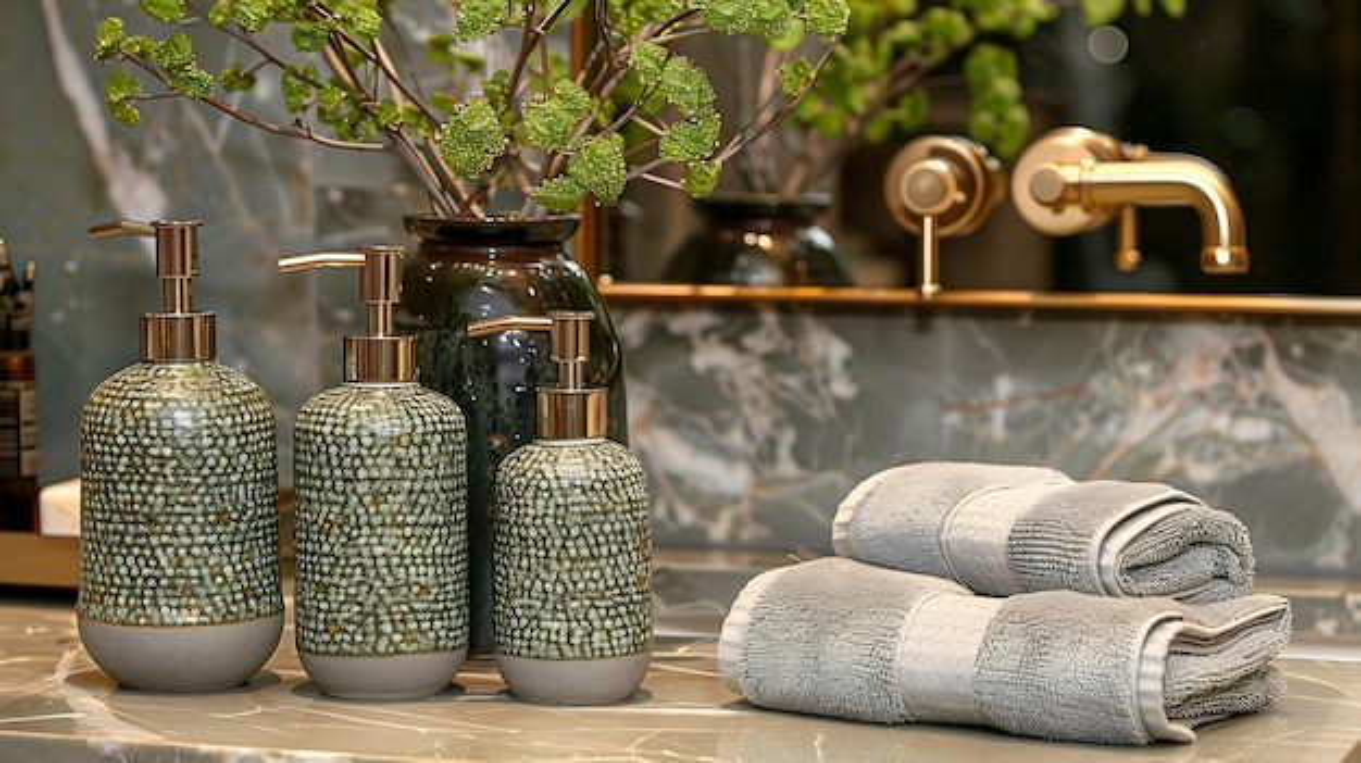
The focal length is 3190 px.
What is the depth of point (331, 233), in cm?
161.3
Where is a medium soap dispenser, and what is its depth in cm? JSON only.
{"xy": [177, 503], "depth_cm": 133.1}
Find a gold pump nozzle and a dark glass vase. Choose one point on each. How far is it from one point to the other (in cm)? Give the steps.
Gold pump nozzle: pixel (175, 290), depth ≈ 134.8 cm
Dark glass vase: pixel (498, 359), depth ≈ 139.5 cm
Gap in the image plane ≈ 13.7 cm
Depth gap = 139.5 - 134.8 = 4.7 cm
Total distance = √(gap in the image plane² + depth gap²) = √(13.7² + 4.7²) = 14.5 cm
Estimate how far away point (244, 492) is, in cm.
134.6
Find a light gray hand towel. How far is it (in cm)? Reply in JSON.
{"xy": [996, 653], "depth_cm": 126.4}
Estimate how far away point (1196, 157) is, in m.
1.54
